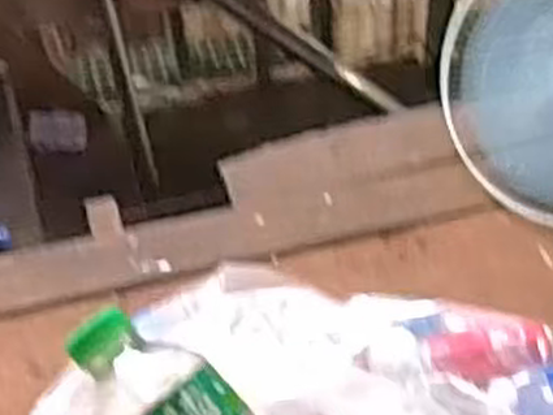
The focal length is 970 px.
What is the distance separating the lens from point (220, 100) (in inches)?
111.87

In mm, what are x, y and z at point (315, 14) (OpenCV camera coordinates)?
(120, -535, 2832)

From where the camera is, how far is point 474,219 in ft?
4.719

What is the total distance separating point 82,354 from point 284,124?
2.386m

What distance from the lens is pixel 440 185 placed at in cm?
147.3

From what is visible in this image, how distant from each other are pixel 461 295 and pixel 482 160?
0.772 feet

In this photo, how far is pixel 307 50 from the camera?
2.640 m

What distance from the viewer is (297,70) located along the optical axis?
2.703 meters

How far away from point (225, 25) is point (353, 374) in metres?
1.960

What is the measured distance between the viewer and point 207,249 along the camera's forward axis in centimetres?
142.3

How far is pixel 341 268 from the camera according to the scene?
4.577ft

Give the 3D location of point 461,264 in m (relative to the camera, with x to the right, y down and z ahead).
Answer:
(0.271, 0.084, 1.396)

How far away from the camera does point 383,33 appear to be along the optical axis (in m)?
2.938

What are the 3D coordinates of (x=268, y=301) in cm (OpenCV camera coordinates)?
(-0.7, 10.6, 108.5)

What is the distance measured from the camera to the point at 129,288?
4.562 feet
